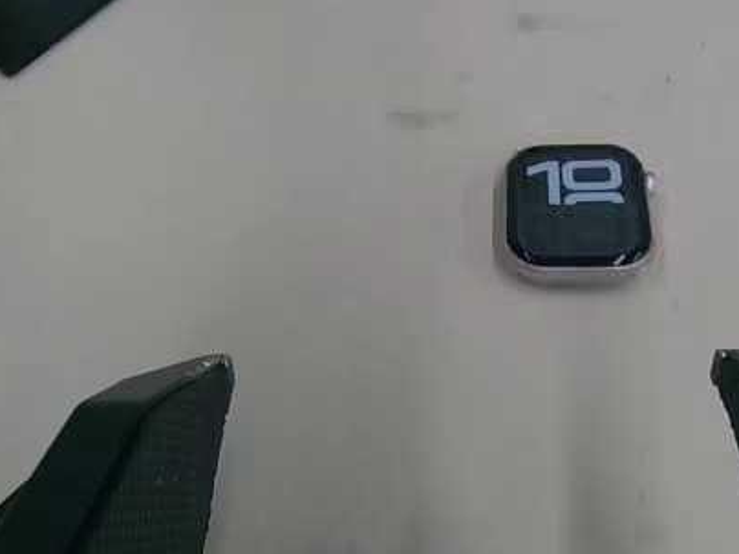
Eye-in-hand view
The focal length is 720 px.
Verify: the spot at pixel (630, 125) has smaller depth from the camera than the spot at pixel (584, 320).

No.

What distance is there between the spot at pixel (630, 125) and the spot at pixel (417, 138)? Tell me briefly.

58 mm

Tell me whether the spot at pixel (458, 242) is closer to the camera than the spot at pixel (70, 476).

No.

